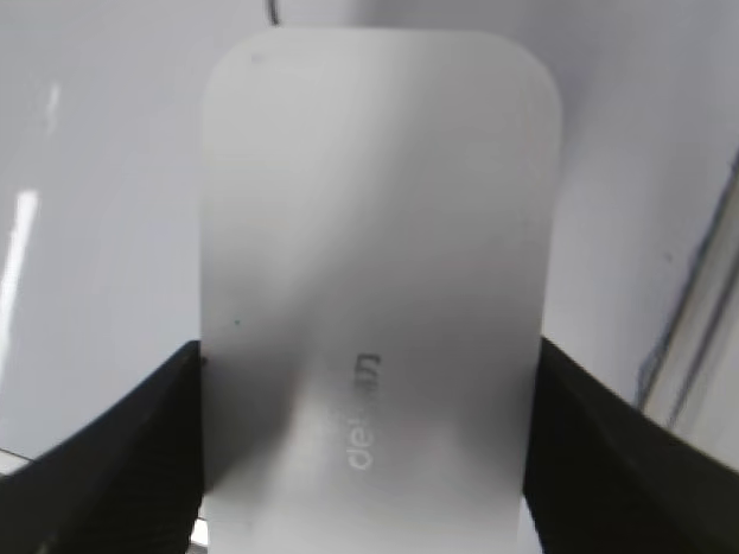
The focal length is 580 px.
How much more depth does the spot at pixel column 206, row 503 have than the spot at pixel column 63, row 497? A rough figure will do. approx. 4 centimeters
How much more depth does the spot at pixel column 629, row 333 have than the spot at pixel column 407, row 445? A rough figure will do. approx. 11 centimeters
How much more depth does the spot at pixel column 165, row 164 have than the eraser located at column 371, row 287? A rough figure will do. approx. 13 centimeters
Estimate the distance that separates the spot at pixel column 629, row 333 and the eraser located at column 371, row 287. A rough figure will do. approx. 16 centimeters
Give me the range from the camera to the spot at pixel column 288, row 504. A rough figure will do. approx. 11 centimeters
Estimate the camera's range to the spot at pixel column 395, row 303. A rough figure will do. approx. 10 centimeters
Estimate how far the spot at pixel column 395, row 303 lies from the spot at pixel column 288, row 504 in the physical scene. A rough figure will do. approx. 4 centimeters
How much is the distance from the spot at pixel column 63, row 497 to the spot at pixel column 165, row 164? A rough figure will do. approx. 18 centimeters
